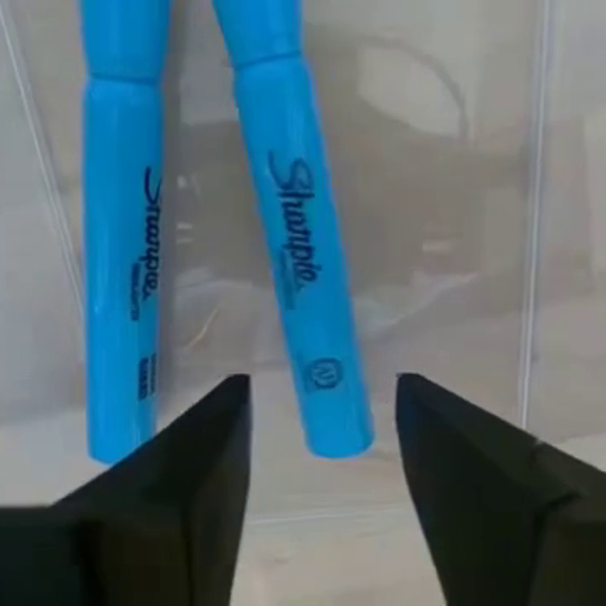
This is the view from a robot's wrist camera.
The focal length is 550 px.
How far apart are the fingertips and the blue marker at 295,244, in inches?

1.3 inches

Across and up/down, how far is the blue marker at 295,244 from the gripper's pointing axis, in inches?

0.3 inches to the left, then 1.1 inches up

